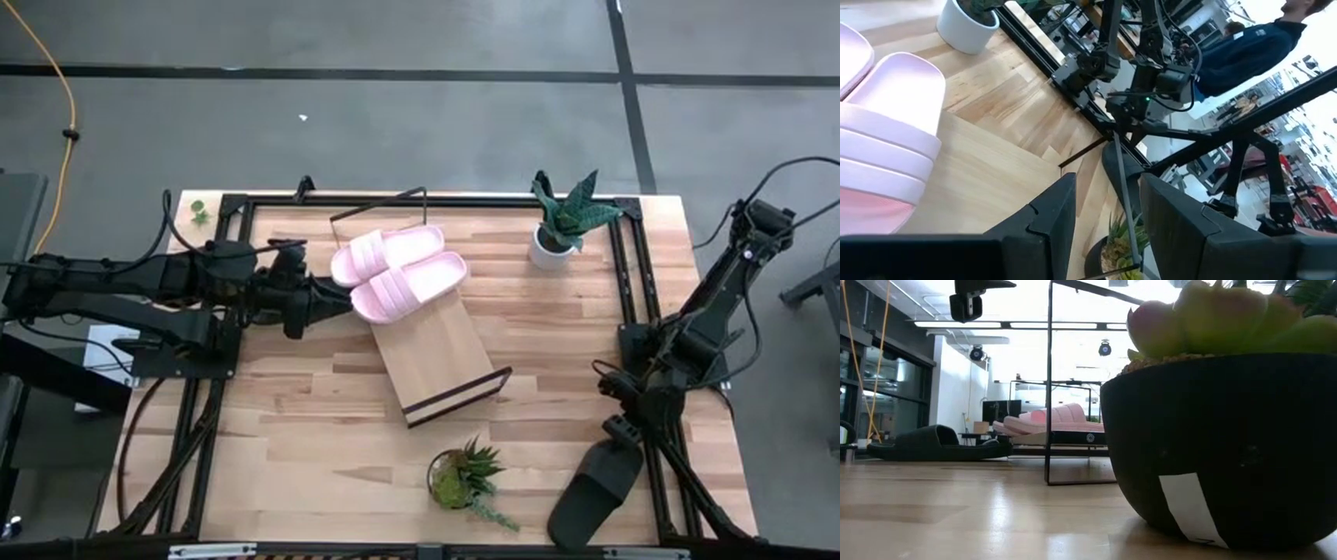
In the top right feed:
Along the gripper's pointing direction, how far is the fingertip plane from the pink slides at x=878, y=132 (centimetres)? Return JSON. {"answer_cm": 12}
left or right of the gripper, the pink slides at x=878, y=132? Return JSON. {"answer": "left"}
